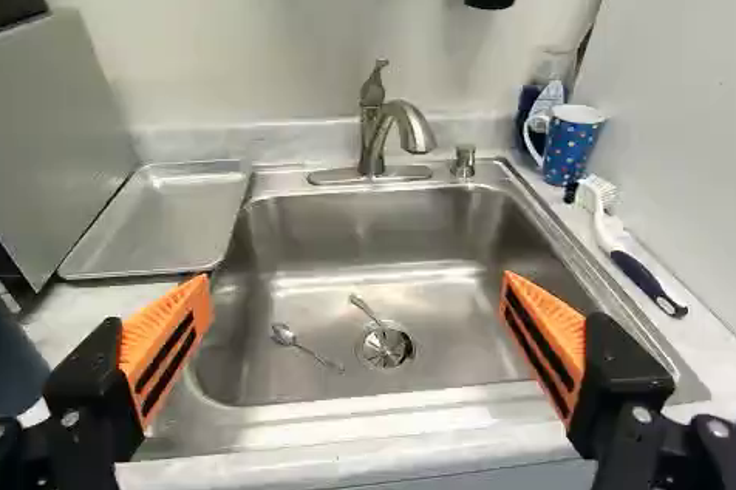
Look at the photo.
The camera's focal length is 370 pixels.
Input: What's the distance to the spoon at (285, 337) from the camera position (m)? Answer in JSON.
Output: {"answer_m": 0.695}
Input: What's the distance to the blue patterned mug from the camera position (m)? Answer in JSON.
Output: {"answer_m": 0.663}
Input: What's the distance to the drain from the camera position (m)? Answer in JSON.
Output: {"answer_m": 0.698}
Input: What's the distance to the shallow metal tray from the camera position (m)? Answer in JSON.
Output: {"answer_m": 0.665}
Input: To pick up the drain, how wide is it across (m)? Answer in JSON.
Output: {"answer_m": 0.111}
